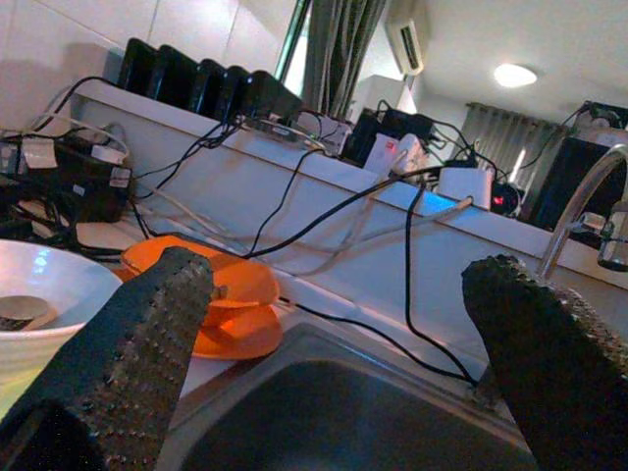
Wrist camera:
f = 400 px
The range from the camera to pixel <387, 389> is 20 in.
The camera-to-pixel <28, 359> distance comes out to 10 in.
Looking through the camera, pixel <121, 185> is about 28 in away.
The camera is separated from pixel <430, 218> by 21 in.
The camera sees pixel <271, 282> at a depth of 20 in.
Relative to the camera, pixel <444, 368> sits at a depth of 22 in.
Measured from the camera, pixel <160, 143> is 29 in away.
